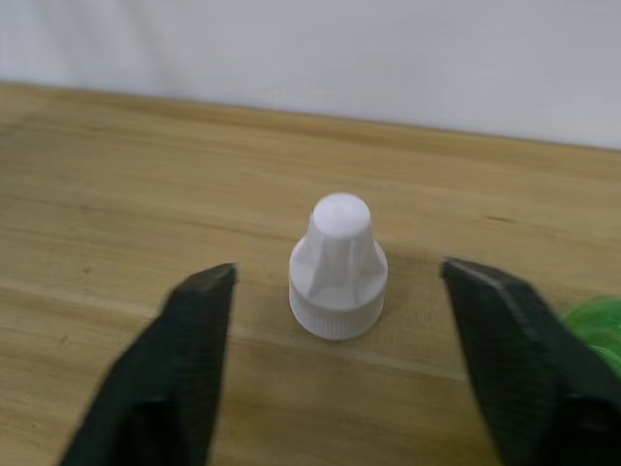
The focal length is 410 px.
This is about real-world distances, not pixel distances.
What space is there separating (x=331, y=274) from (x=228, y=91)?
119 mm

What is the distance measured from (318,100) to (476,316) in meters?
0.119

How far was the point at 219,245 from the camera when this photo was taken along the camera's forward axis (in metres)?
0.128

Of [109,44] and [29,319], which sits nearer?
[29,319]

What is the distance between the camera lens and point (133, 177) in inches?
5.79

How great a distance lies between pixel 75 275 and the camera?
12.1 centimetres

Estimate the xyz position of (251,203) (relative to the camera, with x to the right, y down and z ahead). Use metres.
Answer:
(-0.020, -0.010, 0.139)

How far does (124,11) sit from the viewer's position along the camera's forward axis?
15.9cm

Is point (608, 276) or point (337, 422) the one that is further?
point (608, 276)

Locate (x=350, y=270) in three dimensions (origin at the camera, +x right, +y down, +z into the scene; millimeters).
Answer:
(9, 9, 93)

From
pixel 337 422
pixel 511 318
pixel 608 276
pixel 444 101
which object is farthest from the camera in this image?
pixel 444 101

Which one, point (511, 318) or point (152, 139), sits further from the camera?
point (152, 139)

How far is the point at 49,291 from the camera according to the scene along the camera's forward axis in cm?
11.7

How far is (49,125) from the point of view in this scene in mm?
166

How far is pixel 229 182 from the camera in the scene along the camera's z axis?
5.74 inches

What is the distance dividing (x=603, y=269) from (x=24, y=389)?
0.528ft

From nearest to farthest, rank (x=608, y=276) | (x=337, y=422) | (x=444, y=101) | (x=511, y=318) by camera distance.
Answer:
(x=511, y=318) → (x=337, y=422) → (x=608, y=276) → (x=444, y=101)

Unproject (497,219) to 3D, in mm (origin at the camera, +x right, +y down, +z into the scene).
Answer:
(61, -4, 131)

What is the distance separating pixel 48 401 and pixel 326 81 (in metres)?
0.141

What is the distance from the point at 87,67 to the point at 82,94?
1.5 cm

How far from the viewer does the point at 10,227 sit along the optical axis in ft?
0.433

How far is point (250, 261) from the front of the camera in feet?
0.404

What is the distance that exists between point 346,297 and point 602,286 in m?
0.076
